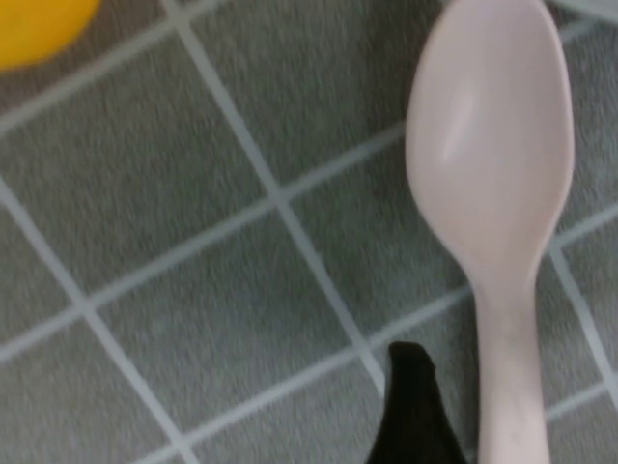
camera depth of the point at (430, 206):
13.9 cm.
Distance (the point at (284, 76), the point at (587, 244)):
8.5 cm.
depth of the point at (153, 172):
13.3 cm.
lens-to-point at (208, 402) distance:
14.7 cm.
